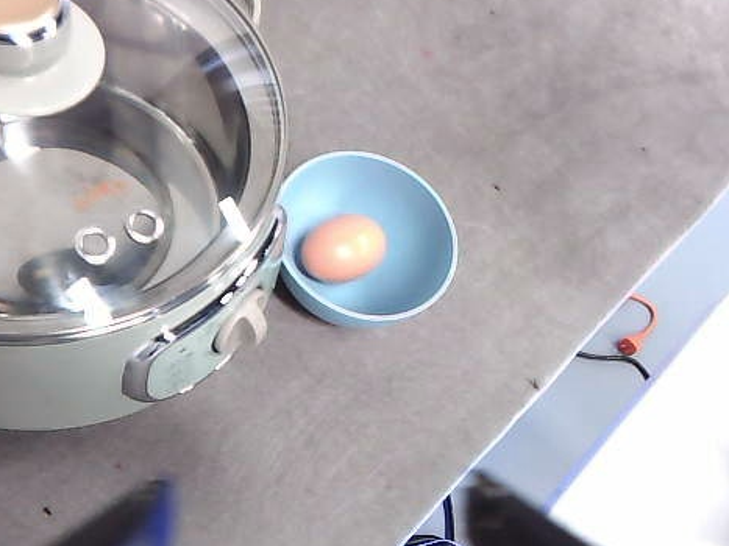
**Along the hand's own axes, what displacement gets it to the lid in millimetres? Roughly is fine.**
left: 162 mm, up: 29 mm, forward: 324 mm

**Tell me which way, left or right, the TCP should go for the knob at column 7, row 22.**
left

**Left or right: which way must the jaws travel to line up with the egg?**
right

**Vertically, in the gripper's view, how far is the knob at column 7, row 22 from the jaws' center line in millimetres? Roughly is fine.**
up: 95 mm

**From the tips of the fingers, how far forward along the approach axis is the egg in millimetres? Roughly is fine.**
330 mm

